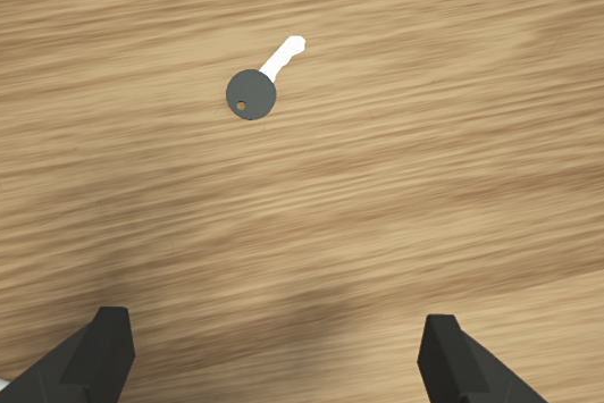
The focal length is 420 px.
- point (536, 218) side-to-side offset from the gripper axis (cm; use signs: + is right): 12
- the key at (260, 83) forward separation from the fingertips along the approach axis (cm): 10
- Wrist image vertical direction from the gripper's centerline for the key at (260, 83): up
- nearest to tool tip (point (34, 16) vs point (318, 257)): point (318, 257)
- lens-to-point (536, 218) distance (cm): 20
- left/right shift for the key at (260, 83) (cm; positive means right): -1
